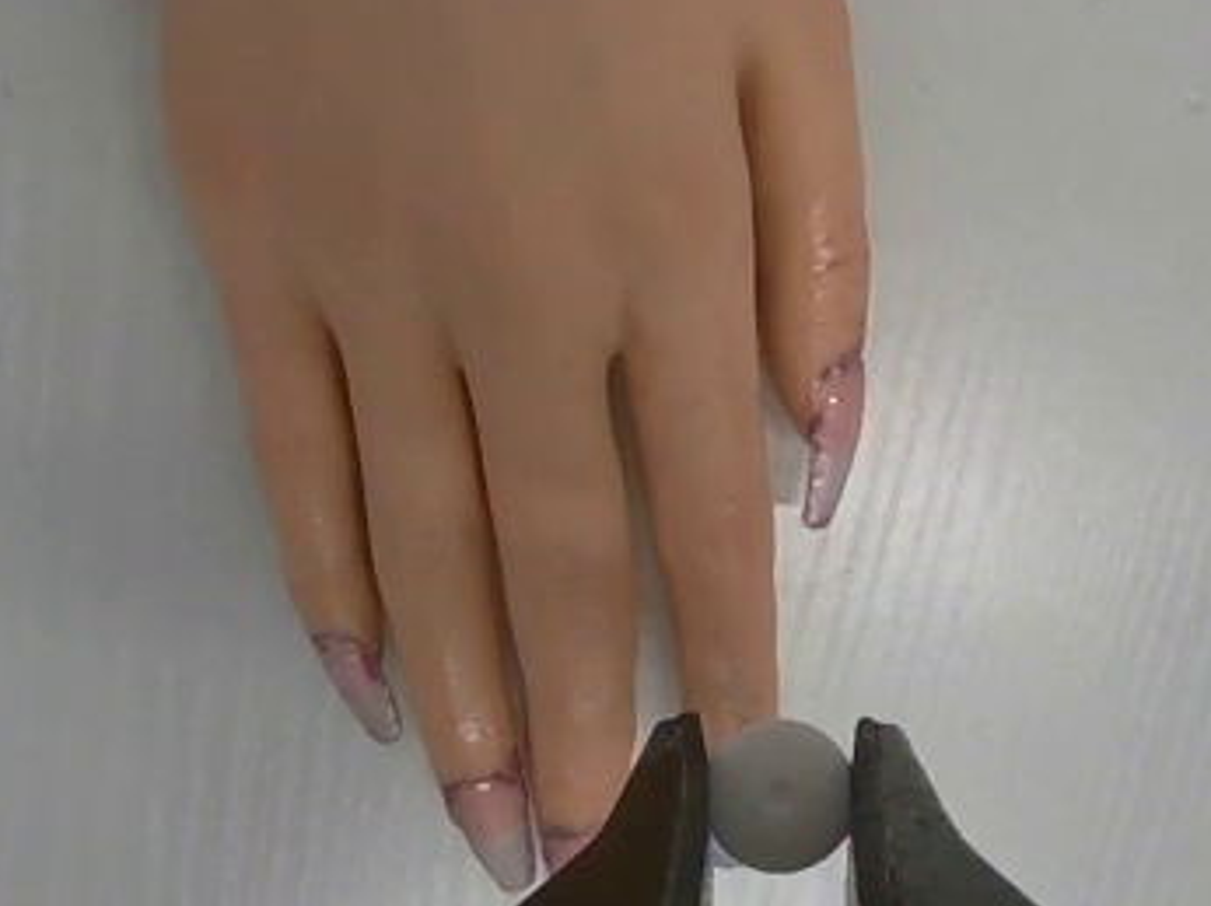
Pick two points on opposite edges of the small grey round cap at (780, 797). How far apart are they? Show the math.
Physical size ≈ 1.5 cm
Endpoints: (780, 722), (780, 872)
Size in pixels = 872 − 722 = 150 px
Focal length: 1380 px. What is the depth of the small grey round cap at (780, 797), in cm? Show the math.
Distance from the camera = focal length × physical size ÷ size in pixels = 1380 × 1.5 ÷ 150 = 13.8 cm
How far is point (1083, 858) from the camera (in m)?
0.23
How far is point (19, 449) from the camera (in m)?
0.18
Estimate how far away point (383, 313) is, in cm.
16.1
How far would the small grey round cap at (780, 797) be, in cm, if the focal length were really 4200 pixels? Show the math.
Distance from the camera = focal length × physical size ÷ size in pixels = 4200 × 1.5 ÷ 150 = 42.0 cm
